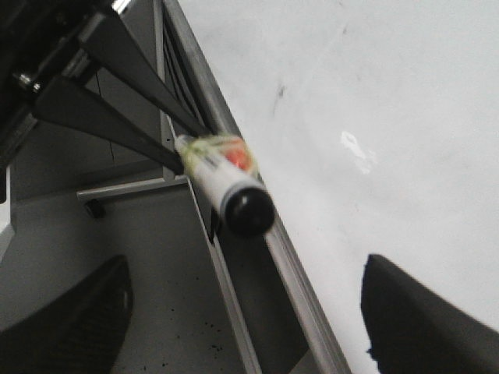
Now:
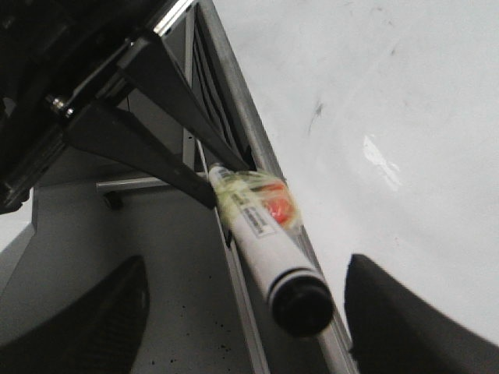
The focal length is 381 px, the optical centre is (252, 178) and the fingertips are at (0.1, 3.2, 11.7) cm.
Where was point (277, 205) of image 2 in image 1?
[235, 156]
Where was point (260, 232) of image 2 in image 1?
[216, 168]
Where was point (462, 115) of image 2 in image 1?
[409, 83]
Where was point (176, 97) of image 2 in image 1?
[136, 66]
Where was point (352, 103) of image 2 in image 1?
[310, 82]
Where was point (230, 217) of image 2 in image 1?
[192, 166]
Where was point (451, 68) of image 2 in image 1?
[396, 41]
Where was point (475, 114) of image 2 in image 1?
[420, 80]
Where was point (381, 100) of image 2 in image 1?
[337, 77]
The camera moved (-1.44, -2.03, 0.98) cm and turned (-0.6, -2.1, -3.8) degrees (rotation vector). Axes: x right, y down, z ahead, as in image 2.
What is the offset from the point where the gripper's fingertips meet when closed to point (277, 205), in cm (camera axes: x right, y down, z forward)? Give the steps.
In image 1: (235, 156)
Lens distortion: small
Without the rotation = (235, 156) rotated by (0.6, 2.1, 3.8) degrees = (251, 151)
Disparity in y = 151 - 205 = -54 px
Pixels from centre = 151 - 178 = -27 px
Depth = (focal length × move down - pixels from centre × move ahead) / disparity = (381 × (-2.03) - (-27) × 0.98) / (-54) = (-773.43 - (-26.46)) / (-54) = -746.97 / (-54) = 13.8 cm
Right of the camera = (x - centre x) × depth / focal length = (277 - 252) × 13.8 / 381 = 0.9 cm
Down from the camera = (y - centre y) × depth / focal length = (205 - 178) × 13.8 / 381 = 1.0 cm
Offset = (right, down, depth) - fingertips = (0.9, 1.0, 13.8) - (0.1, 3.2, 11.7) = (0.8, -2.2, 2.1) cm
Between the fingers? no
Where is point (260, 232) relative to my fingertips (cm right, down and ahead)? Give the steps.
In image 1: (216, 168)
Lens distortion: small
Without the rotation = (216, 168) rotated by (0.6, 2.1, 3.8) degrees = (231, 162)
Disparity in y = 162 - 232 = -70 px
Pixels from centre = 162 - 178 = -16 px
Depth = (focal length × move down - pixels from centre × move ahead) / disparity = (381 × (-2.03) - (-16) × 0.98) / (-70) = (-773.43 - (-15.68)) / (-70) = -757.75 / (-70) = 10.8 cm
Right of the camera = (x - centre x) × depth / focal length = (260 - 252) × 10.8 / 381 = 0.2 cm
Down from the camera = (y - centre y) × depth / focal length = (232 - 178) × 10.8 / 381 = 1.5 cm
Offset = (right, down, depth) - fingertips = (0.2, 1.5, 10.8) - (0.1, 3.2, 11.7) = (0.1, -1.7, -0.9) cm
Between the fingers? no
